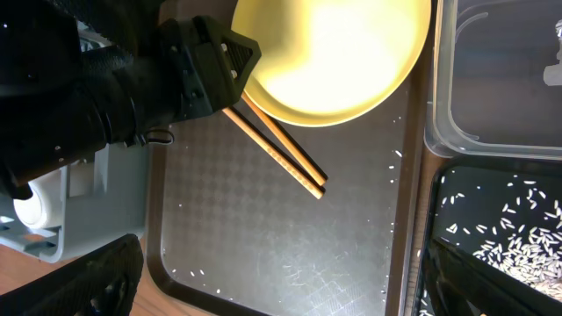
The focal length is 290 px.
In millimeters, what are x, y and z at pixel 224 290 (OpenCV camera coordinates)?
(-62, 155, 328)

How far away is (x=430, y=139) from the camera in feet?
0.782

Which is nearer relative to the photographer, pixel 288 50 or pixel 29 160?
pixel 29 160

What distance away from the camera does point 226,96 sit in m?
0.200

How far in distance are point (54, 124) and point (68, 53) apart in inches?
1.49

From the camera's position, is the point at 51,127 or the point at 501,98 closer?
the point at 51,127

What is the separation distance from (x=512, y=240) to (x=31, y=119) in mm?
323

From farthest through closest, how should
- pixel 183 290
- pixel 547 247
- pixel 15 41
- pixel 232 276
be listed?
pixel 183 290, pixel 232 276, pixel 547 247, pixel 15 41

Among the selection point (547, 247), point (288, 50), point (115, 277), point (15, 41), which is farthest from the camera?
point (288, 50)

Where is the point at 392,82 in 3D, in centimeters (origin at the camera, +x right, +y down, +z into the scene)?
(10.0, -6.5, 24.9)

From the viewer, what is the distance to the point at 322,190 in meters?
0.279

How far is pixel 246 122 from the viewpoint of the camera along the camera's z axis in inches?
12.31

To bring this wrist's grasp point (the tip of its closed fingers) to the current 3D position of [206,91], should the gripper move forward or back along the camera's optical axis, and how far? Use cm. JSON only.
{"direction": "forward", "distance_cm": 9.3}

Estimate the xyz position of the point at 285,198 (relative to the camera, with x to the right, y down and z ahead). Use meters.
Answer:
(0.008, 0.043, 0.295)

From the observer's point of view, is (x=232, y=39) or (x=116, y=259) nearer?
(x=116, y=259)

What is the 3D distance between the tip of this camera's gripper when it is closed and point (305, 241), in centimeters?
20.1

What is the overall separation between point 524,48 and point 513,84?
0.088 ft

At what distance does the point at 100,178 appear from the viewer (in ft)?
1.059

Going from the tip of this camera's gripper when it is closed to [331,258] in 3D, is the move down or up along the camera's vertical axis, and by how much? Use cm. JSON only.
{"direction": "down", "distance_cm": 6.4}

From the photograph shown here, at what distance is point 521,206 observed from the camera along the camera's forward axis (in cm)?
21.6

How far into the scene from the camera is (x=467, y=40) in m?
0.226

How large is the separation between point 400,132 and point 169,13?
30.8 centimetres

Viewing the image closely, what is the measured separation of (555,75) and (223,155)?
0.956 ft

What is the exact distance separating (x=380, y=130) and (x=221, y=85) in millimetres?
147

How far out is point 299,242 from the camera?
28.9cm

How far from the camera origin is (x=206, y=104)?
0.625 ft

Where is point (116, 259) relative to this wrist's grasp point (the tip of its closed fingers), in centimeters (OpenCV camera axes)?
(-4.6, -0.6, -1.4)
